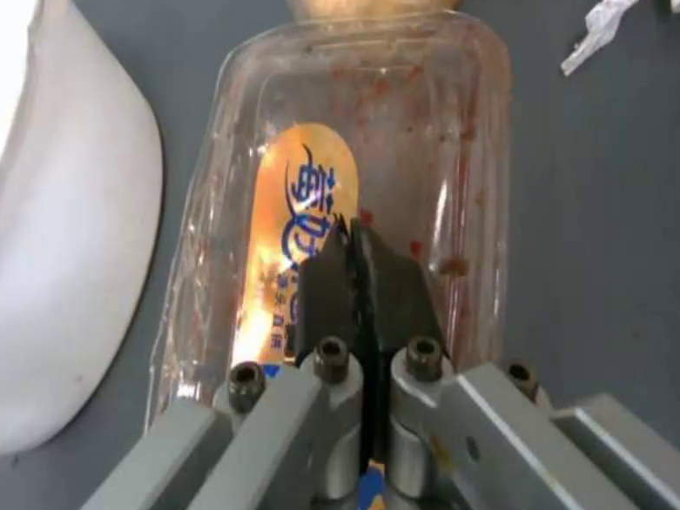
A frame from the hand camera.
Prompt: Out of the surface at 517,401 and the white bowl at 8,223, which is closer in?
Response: The surface at 517,401.

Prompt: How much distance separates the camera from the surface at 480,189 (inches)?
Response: 5.9 inches.

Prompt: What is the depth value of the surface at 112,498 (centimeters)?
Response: 6.0 centimeters.

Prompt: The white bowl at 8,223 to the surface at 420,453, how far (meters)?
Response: 0.159 meters.

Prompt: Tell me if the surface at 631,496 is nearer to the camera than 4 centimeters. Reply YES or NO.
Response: NO.

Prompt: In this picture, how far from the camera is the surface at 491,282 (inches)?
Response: 5.7 inches.

